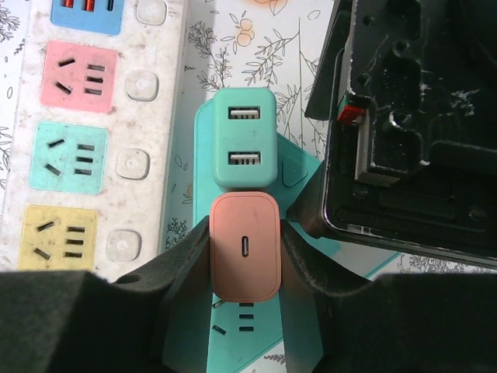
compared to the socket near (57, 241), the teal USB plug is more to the right in this shot.
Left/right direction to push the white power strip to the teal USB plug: right.
